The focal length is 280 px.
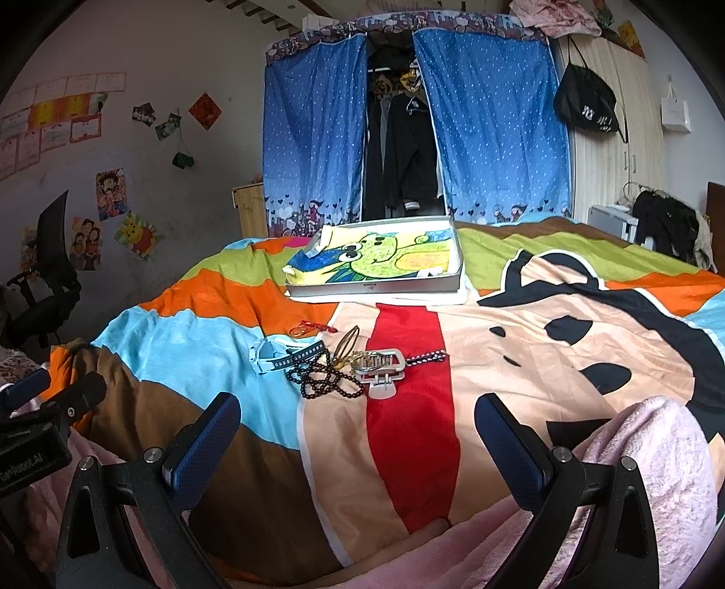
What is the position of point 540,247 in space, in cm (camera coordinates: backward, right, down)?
(-53.4, 42.6, -15.9)

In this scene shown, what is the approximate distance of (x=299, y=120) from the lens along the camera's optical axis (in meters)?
1.200

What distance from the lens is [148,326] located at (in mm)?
498

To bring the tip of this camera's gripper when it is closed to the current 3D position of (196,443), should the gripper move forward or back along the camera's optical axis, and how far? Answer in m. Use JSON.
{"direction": "back", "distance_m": 0.061}

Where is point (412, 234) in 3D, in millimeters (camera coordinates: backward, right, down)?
(-640, 130, -195)

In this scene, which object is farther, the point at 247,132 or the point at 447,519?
the point at 247,132

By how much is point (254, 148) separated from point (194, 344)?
9.466 ft

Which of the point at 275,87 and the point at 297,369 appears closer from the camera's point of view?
the point at 297,369

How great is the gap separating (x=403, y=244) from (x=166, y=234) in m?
2.103

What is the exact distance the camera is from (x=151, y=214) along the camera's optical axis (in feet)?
5.359

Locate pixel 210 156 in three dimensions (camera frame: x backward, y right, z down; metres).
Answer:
(-2.037, -1.385, -1.493)

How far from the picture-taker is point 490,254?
54.1cm

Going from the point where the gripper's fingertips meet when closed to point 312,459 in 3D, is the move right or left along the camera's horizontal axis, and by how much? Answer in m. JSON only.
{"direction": "left", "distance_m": 0.045}

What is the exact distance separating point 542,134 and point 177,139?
260.9 cm

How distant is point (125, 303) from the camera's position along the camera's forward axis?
154.8cm

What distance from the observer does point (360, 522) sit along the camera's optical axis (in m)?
0.184

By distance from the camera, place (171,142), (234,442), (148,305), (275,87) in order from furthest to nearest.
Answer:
(171,142), (275,87), (148,305), (234,442)

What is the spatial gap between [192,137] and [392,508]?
2829mm

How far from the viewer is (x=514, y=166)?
0.990 m

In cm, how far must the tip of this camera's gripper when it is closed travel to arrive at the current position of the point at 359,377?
22.1

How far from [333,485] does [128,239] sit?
7.316 feet

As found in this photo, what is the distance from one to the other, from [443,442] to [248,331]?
1.172ft

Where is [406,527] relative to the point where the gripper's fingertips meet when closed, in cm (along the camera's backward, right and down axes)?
(-4.7, 3.8, 13.5)

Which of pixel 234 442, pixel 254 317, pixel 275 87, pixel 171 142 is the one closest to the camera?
pixel 234 442

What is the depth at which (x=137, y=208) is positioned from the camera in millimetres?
1506

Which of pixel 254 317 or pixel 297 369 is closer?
pixel 297 369

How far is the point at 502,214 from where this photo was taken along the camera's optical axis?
112.1 cm
